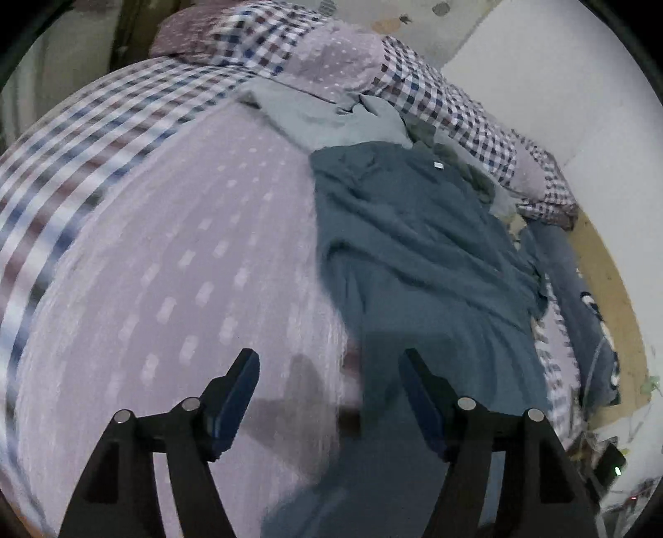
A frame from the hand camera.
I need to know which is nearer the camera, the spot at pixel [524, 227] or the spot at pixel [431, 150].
The spot at pixel [431, 150]

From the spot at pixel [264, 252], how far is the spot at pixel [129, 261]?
4.5 inches

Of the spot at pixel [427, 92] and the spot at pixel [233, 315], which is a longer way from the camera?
The spot at pixel [427, 92]

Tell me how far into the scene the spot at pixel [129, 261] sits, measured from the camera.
5.8 inches

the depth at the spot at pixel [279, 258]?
8.4 inches

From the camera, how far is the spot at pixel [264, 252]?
8.3 inches

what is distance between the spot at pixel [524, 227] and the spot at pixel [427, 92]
19.1 inches

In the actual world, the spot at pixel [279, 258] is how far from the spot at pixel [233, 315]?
2.7 inches

